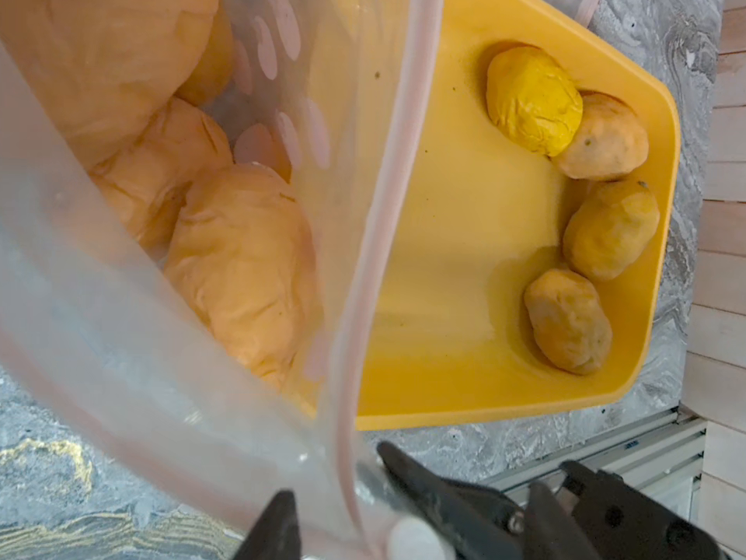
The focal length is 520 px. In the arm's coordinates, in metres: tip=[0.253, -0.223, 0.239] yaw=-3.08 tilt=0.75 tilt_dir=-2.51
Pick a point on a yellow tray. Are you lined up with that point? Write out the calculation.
Yellow tray: pixel (453, 367)
Where the gripper would land if lowered vertically: (146, 285)
Offset right in the picture ≈ 0.193 m
Offset up in the picture ≈ -0.081 m
Picture right, in the arm's axes = (cos(yaw), sin(yaw)) = (cos(-3.08), sin(-3.08)) = (-0.998, -0.062)
Picture up, in the arm's axes = (-sin(yaw), cos(yaw)) = (0.062, -0.998)
Move = offset right * picture right + offset up * picture up = 0.193 * (-0.998, -0.062) + (-0.081) * (0.062, -0.998) = (-0.198, 0.069) m
Goal = tip + move = (0.253, -0.223) + (-0.198, 0.069) = (0.055, -0.154) m
Length of the move = sqrt((-0.198)^2 + 0.069^2) = 0.210 m
Lined up (within 0.02 m)? 0.210 >= 0.02, so no
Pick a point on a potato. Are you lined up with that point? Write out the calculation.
Potato: pixel (573, 328)
Where the gripper would land if lowered vertically: (146, 285)
Offset right in the picture ≈ 0.288 m
Offset up in the picture ≈ -0.064 m
Picture right, in the arm's axes = (cos(yaw), sin(yaw)) = (cos(-3.08), sin(-3.08)) = (-0.998, -0.062)
Picture up, in the arm's axes = (-sin(yaw), cos(yaw)) = (0.062, -0.998)
Move = offset right * picture right + offset up * picture up = 0.288 * (-0.998, -0.062) + (-0.064) * (0.062, -0.998) = (-0.291, 0.046) m
Goal = tip + move = (0.253, -0.223) + (-0.291, 0.046) = (-0.038, -0.177) m
Length of the move = sqrt((-0.291)^2 + 0.046^2) = 0.295 m
Lined up (within 0.02 m)? 0.295 >= 0.02, so no
